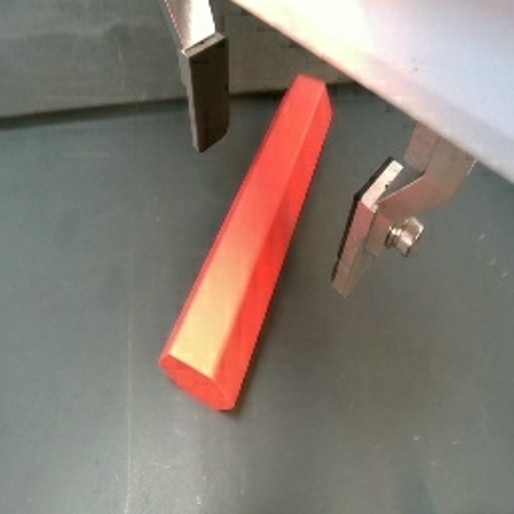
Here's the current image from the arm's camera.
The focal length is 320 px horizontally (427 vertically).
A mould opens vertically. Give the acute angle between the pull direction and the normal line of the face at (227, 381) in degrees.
about 66°
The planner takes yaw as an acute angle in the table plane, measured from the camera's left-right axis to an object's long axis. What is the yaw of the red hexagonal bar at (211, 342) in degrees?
about 67°
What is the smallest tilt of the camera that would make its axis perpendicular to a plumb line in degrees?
about 53°
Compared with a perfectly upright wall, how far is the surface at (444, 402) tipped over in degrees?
about 90°
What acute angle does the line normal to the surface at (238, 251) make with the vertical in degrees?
about 1°
